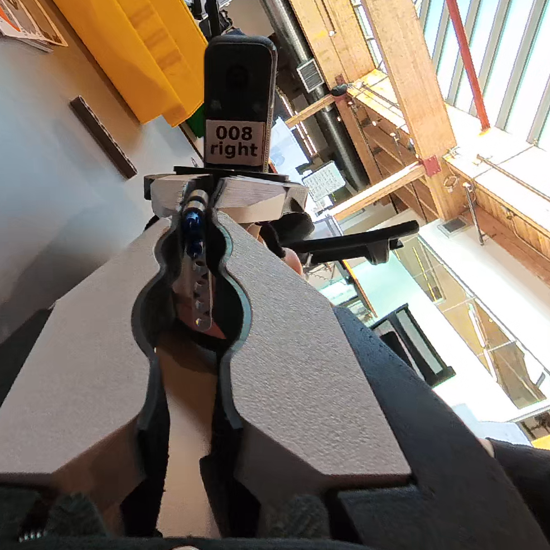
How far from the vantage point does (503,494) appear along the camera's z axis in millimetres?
69

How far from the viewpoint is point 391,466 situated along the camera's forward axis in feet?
0.229

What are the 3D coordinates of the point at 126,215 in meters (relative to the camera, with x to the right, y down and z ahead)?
(-0.107, -0.043, 0.300)

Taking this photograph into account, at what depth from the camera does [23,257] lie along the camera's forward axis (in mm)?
168

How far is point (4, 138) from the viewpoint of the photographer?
19.6cm

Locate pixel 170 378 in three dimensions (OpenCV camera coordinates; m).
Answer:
(-0.061, 0.057, 0.245)

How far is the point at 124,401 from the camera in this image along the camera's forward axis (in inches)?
2.84

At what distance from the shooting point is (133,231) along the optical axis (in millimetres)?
300

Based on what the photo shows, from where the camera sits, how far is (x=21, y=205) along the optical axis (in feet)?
0.602

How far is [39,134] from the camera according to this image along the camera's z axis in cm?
23.3

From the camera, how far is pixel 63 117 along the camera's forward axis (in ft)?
0.907

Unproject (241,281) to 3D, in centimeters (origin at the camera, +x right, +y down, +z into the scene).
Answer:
(-0.9, 0.1, 10.3)
